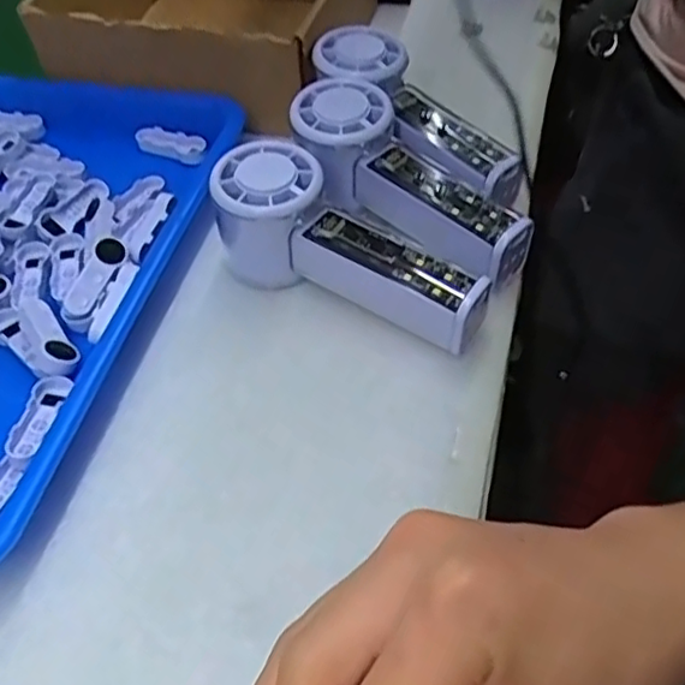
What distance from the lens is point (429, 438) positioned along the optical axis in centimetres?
33.4

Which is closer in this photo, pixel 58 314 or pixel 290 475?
pixel 290 475

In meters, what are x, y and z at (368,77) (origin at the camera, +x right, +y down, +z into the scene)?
(0.015, -0.155, 0.430)

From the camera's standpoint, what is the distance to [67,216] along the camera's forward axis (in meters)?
0.437

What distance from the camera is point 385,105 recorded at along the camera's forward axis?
415mm

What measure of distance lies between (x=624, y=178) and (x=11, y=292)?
0.441 meters

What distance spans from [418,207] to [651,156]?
26.4 cm

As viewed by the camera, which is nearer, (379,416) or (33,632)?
(33,632)

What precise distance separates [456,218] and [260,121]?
0.169 m

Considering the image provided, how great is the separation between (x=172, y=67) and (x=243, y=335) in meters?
0.208

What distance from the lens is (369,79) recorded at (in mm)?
429

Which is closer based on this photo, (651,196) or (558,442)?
(651,196)

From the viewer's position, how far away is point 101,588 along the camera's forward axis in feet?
0.989

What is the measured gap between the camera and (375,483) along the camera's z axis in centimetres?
32.0

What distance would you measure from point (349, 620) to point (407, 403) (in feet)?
0.490

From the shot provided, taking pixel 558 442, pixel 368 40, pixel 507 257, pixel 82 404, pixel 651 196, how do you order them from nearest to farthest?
pixel 82 404 < pixel 507 257 < pixel 368 40 < pixel 651 196 < pixel 558 442

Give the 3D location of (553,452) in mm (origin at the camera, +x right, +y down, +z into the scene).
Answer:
(187, 97, 650)

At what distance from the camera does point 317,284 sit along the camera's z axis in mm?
388

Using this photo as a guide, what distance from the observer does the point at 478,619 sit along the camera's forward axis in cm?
18.7

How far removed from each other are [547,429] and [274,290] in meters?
0.337

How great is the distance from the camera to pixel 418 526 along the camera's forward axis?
216 mm

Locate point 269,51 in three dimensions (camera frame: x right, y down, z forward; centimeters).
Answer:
(-4.4, -17.6, 44.3)

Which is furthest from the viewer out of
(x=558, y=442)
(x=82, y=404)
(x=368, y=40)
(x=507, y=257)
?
(x=558, y=442)
